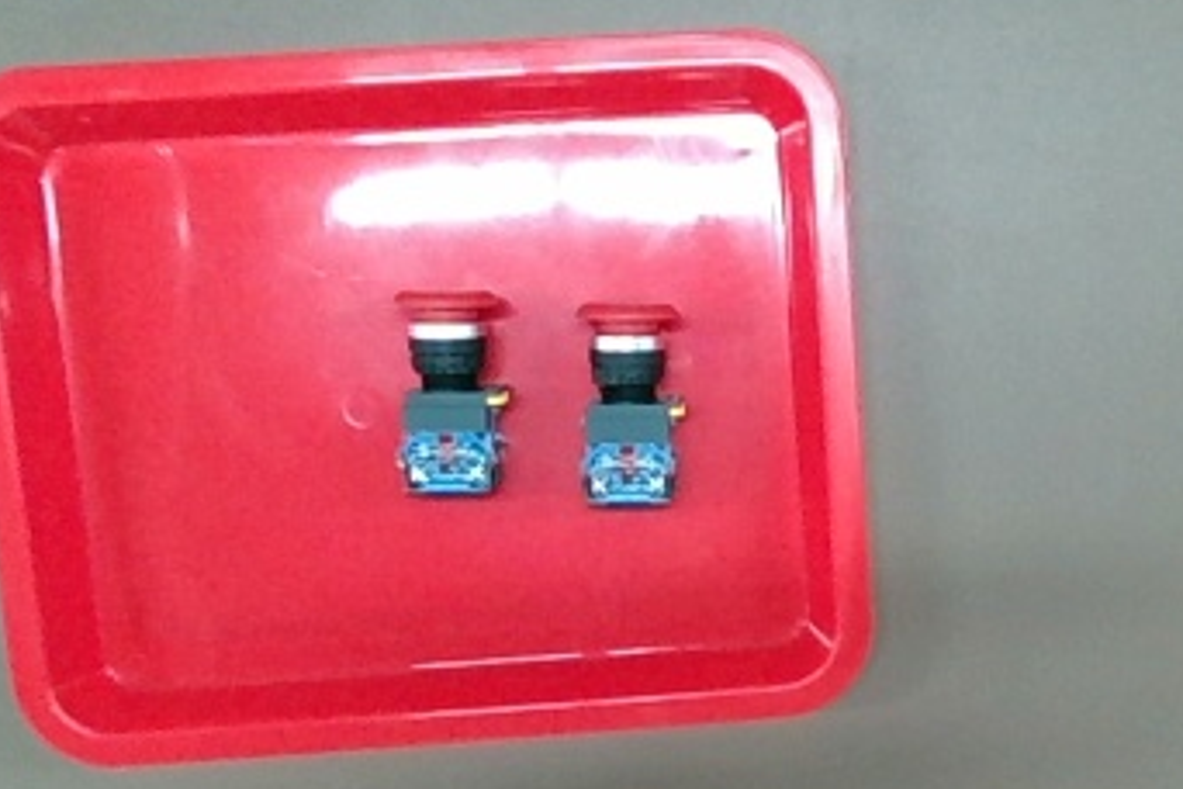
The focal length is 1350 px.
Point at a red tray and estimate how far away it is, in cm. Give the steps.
Pixel: (185, 240)
Opposite edges: (385, 52), (431, 739)
Size in pixels = √((431 − 385)² + (739 − 52)²) = 689 px
True size ≈ 25.9 cm
Depth = focal length × true size ÷ size in pixels = 1350 × 25.9 ÷ 689 = 50.7 cm
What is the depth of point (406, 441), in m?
0.51
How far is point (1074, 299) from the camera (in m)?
0.55
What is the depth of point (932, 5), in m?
0.53
